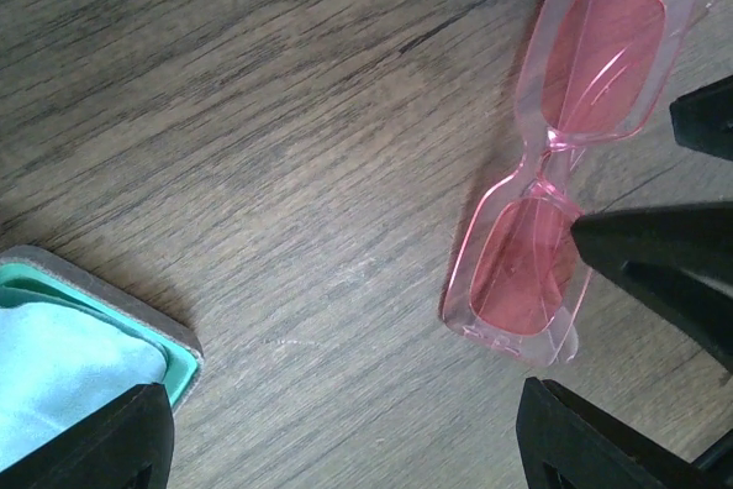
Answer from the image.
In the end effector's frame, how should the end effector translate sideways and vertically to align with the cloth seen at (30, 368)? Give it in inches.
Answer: 3.8 in to the left, 1.1 in down
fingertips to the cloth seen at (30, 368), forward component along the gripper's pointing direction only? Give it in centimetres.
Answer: 4.3 cm
